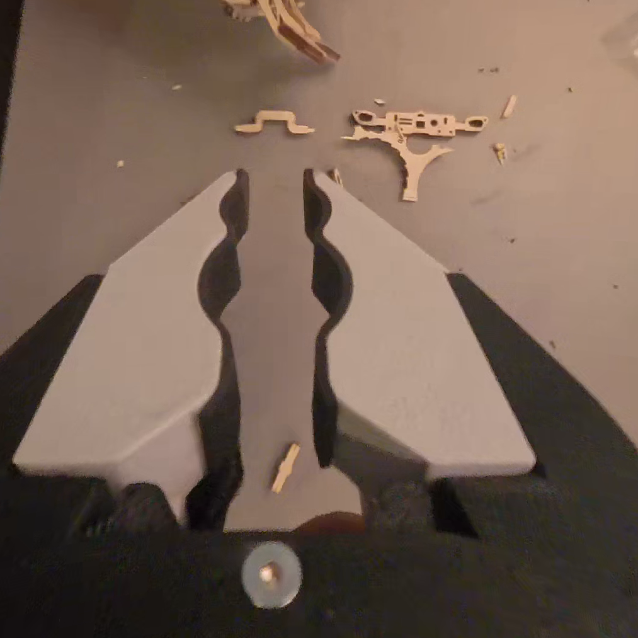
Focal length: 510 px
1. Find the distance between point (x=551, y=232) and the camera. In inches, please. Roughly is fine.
8 inches.
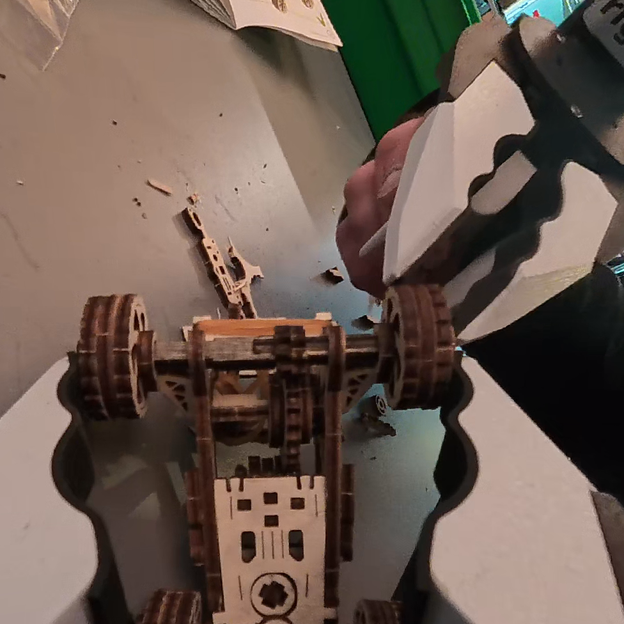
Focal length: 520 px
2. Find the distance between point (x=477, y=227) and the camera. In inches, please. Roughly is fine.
9 inches.
